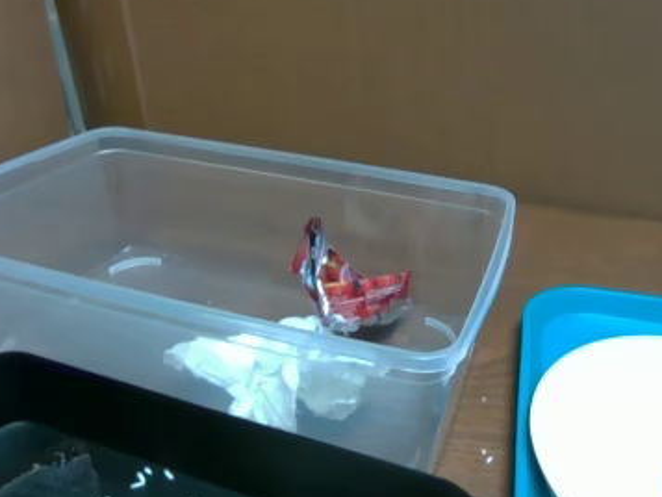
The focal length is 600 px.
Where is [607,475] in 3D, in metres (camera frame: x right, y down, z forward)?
(0.140, 0.115, 0.290)

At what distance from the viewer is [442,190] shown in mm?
381

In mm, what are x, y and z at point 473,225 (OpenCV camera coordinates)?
(92, -15, 380)

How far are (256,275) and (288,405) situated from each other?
7.54 inches

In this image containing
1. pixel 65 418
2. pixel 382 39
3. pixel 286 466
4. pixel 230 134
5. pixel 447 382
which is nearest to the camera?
pixel 447 382

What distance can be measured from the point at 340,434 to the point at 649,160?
426 millimetres

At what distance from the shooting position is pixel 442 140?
0.61 meters

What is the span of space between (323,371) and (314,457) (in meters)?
0.04

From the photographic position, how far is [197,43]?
66.7 cm

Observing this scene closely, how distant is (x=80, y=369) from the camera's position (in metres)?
0.31

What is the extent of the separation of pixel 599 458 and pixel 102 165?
1.272 ft

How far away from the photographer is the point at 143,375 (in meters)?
0.31

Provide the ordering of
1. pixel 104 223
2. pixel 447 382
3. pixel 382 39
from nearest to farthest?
pixel 447 382, pixel 104 223, pixel 382 39

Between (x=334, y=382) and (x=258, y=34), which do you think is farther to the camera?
(x=258, y=34)

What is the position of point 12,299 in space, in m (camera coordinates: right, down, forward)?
(-0.157, 0.025, 0.312)

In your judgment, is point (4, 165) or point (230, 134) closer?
point (4, 165)

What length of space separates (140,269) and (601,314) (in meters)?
0.35

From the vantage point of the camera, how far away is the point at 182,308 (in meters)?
0.26

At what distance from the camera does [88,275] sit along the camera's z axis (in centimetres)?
46.9

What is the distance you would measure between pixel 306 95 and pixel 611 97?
302 mm

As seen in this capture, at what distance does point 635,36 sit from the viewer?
1.633 ft

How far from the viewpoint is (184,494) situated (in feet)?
0.96

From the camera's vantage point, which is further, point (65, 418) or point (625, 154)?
point (625, 154)
